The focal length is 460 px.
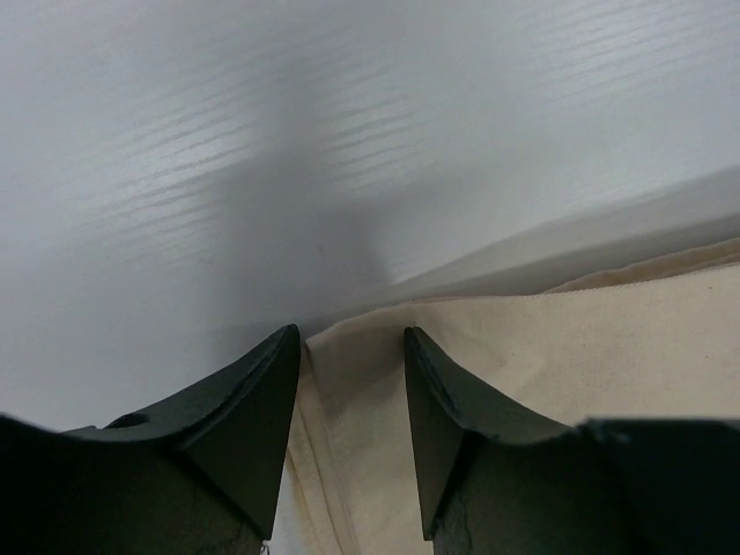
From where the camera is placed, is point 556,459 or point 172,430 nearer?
point 556,459

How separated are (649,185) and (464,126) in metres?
0.071

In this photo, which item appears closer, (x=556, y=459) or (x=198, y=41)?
(x=556, y=459)

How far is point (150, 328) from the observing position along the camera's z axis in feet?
0.474

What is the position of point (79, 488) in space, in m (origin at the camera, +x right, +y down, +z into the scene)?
(-0.026, 0.019, 0.041)

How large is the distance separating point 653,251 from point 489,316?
0.072 metres

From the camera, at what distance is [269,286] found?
146mm

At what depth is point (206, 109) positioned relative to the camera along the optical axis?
0.127 m

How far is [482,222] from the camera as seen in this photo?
0.151 meters

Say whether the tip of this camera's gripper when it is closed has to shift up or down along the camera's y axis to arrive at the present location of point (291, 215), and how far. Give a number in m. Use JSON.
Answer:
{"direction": "up", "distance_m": 0.038}

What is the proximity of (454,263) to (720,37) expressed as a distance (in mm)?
111

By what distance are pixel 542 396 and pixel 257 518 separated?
10.7cm

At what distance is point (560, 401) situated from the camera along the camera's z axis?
0.525 feet

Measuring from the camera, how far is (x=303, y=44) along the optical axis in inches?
4.97

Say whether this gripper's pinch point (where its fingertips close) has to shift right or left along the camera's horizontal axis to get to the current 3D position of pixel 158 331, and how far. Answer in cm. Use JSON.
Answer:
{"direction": "left", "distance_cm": 6.2}

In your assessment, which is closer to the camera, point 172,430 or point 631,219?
point 172,430

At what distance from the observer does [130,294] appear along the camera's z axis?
140 mm

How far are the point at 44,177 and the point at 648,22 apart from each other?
18.5 centimetres

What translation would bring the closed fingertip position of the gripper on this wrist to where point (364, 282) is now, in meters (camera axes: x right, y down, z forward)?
(0.004, -0.017, 0.001)

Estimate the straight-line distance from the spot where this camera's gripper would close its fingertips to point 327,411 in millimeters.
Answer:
27

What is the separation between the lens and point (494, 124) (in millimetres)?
141

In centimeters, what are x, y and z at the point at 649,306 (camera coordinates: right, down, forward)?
(9.8, 0.8, 15.6)

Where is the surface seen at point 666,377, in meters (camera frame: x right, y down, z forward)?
(0.110, 0.035, 0.166)

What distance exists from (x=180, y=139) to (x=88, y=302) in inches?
2.29

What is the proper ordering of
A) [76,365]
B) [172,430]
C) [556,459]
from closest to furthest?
1. [556,459]
2. [172,430]
3. [76,365]

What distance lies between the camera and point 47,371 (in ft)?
0.471

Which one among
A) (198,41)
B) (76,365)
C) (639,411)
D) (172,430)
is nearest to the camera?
(172,430)
